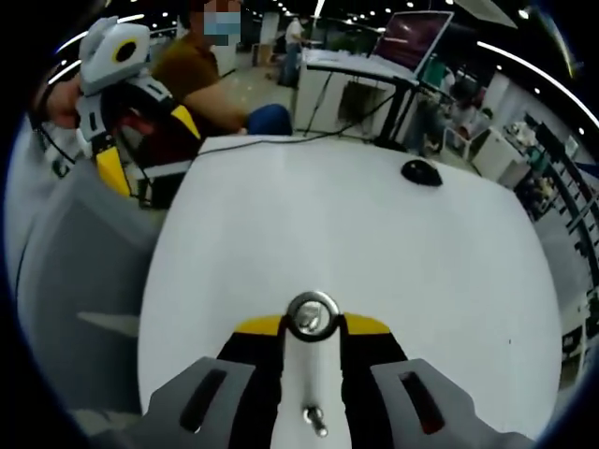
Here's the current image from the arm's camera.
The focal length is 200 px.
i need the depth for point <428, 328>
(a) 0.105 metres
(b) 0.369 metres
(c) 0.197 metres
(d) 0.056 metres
c
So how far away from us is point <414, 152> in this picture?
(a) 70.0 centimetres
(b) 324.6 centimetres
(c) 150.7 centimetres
c
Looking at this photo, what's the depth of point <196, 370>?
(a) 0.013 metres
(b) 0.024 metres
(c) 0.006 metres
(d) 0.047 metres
d
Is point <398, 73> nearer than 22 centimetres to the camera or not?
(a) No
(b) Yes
a
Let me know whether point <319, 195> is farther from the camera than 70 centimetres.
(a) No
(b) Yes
a
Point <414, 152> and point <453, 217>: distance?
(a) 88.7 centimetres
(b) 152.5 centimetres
b
